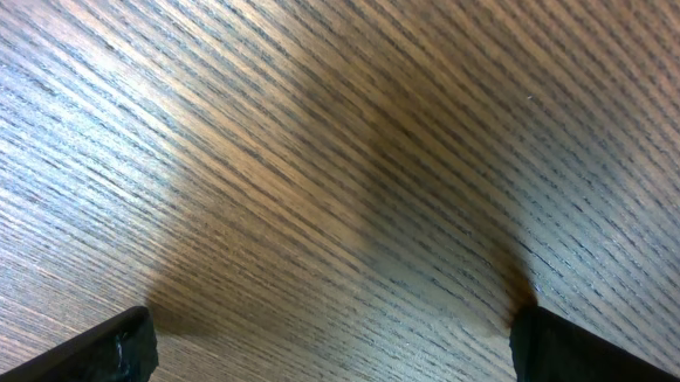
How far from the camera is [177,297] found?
3.84 inches

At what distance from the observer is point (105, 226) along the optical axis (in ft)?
0.29

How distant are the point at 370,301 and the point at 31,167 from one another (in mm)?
84

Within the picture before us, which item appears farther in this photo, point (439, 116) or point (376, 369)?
point (376, 369)

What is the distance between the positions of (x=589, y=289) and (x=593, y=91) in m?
0.05

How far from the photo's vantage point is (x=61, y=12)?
0.230 feet

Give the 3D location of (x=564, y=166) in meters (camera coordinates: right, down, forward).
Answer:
(0.048, -0.005, 0.080)

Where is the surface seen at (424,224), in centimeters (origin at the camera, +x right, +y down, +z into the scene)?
(1.9, 0.8, 8.7)

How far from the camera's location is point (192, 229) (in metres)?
0.09

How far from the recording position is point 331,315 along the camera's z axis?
0.324 feet

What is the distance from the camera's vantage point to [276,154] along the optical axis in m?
0.08

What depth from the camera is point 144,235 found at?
90 millimetres

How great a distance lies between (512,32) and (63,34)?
0.08 m

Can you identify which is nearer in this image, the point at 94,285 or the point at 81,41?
the point at 81,41

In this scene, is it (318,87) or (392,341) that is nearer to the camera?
(318,87)

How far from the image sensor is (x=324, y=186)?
0.08 m

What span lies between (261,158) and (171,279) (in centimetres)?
4.1

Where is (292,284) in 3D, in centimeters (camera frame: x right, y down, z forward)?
(-1.2, 2.3, 9.5)

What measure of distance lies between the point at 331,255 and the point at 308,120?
0.03 meters

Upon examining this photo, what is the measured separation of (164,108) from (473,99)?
62mm

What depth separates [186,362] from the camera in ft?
0.35
